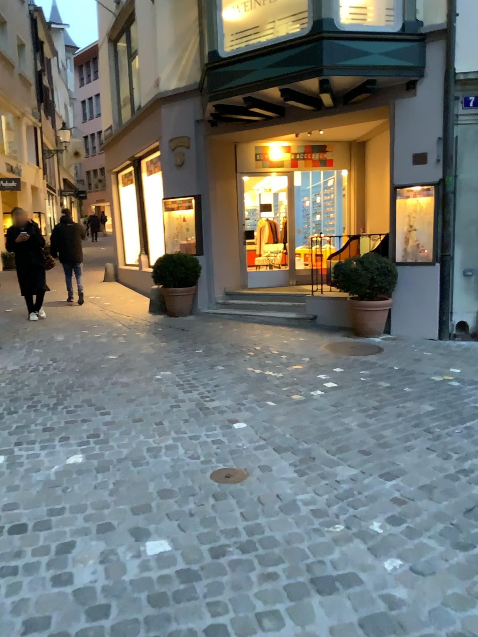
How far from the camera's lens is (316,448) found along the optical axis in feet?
10.7

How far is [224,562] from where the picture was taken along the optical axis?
6.91ft

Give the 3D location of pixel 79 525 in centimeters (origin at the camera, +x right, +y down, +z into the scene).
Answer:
(-72, 97, 237)

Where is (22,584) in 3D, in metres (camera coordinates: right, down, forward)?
(-0.81, 1.03, 1.96)

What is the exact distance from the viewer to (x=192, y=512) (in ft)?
8.16

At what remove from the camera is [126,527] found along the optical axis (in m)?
2.35

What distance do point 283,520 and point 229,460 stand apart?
708mm

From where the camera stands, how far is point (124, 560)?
212 cm

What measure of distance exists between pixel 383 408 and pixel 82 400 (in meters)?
2.35

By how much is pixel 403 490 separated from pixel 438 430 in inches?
37.8

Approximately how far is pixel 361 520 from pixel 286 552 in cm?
44

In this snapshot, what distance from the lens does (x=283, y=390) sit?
4.42 metres

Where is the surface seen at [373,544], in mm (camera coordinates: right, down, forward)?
(574, 989, 2213)

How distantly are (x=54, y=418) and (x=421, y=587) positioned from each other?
272 cm

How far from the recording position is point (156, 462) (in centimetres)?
303

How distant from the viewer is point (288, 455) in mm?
3143

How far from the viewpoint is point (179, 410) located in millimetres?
3941
